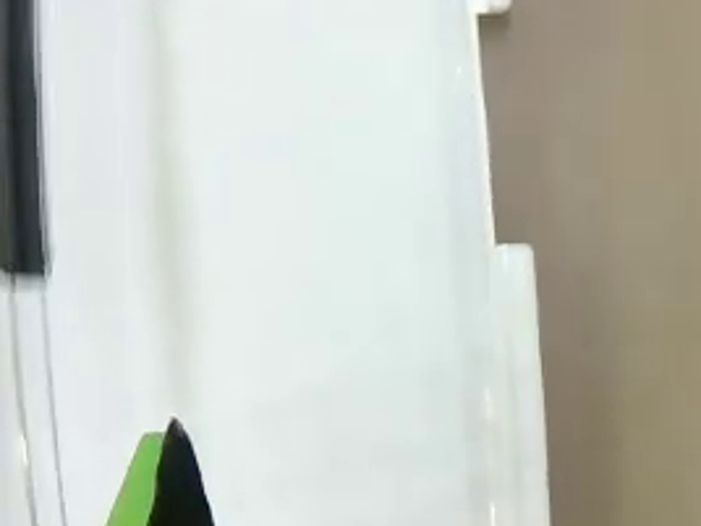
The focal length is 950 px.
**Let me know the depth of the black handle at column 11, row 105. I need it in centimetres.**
It's about 23.2 cm away.

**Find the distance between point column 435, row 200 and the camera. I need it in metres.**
0.411 m or so.

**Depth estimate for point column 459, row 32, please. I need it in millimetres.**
Around 399 mm.

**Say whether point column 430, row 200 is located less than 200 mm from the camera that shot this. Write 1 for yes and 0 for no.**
0

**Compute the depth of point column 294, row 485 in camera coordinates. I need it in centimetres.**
About 42.4 cm.

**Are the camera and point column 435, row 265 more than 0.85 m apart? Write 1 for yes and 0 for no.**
0

